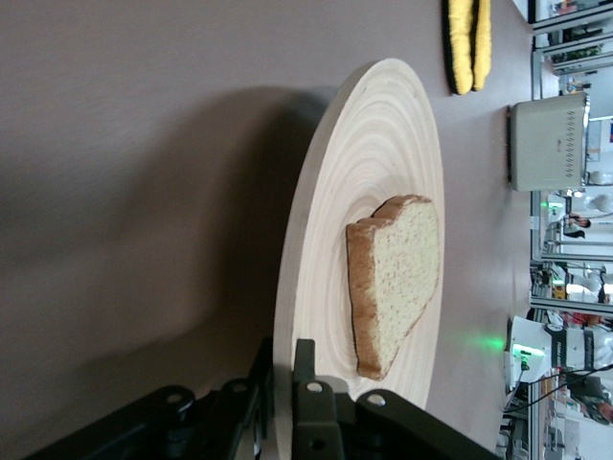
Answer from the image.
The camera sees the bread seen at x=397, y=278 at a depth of eleven inches.
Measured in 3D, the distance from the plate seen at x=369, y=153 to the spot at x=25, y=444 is eight inches.
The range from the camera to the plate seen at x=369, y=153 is nine inches.
